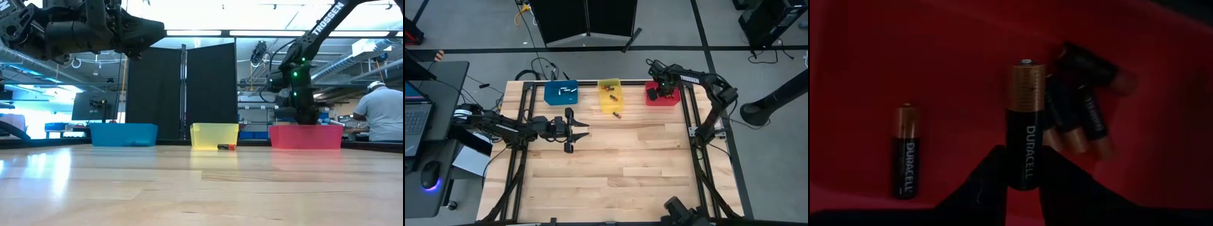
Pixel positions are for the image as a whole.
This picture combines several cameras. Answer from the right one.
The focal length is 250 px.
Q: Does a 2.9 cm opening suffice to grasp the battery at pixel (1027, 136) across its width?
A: yes
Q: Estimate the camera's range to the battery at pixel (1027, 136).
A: The z-distance from the camera to the battery at pixel (1027, 136) is 9.3 cm.
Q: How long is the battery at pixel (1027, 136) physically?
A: The real-world length of the battery at pixel (1027, 136) comes to approximately 4.9 cm.
